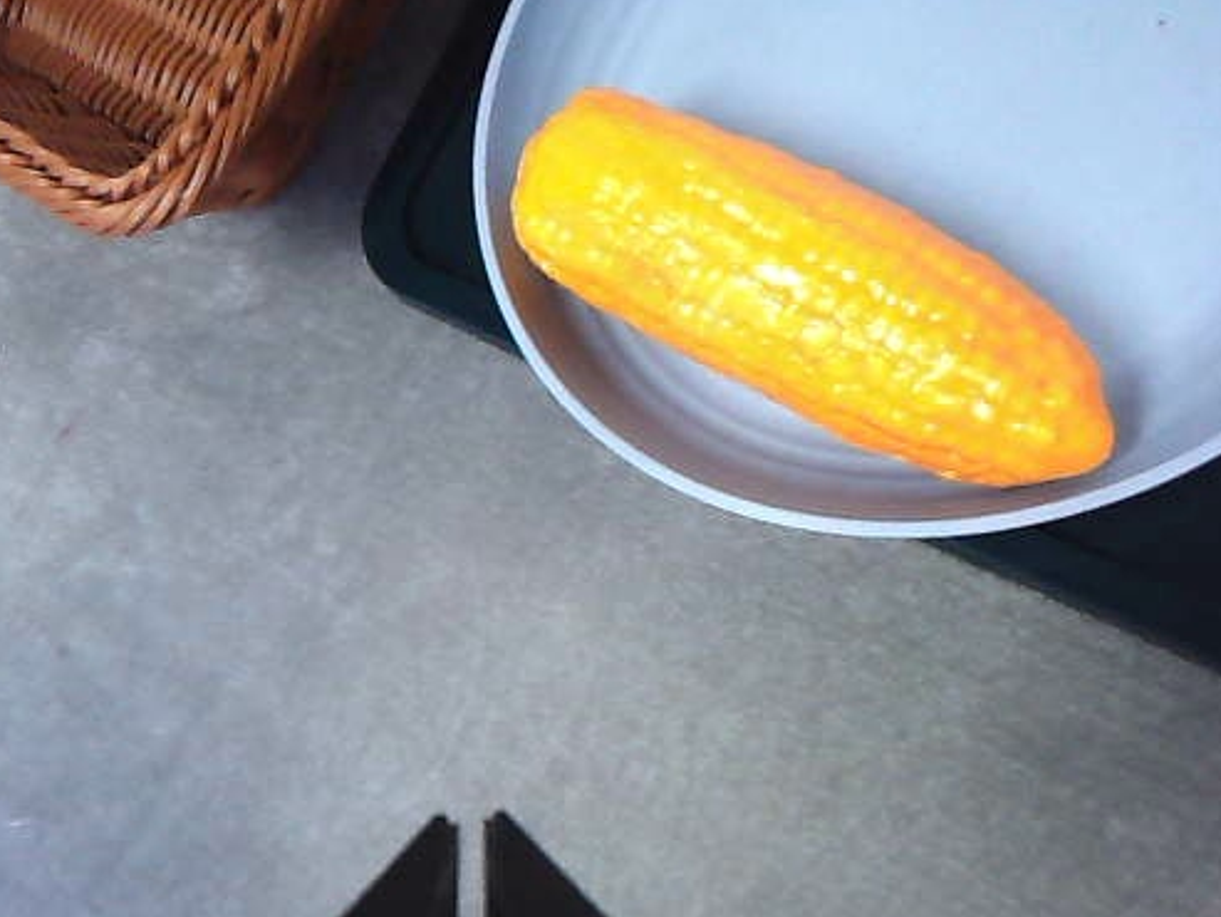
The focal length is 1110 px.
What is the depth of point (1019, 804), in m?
0.230
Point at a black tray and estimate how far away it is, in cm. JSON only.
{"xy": [1147, 563], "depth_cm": 22.6}
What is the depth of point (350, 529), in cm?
30.3
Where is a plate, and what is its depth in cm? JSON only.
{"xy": [1058, 122], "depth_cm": 24.8}
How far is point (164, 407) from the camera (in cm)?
33.7
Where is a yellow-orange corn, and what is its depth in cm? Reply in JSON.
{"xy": [734, 249], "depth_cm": 22.5}
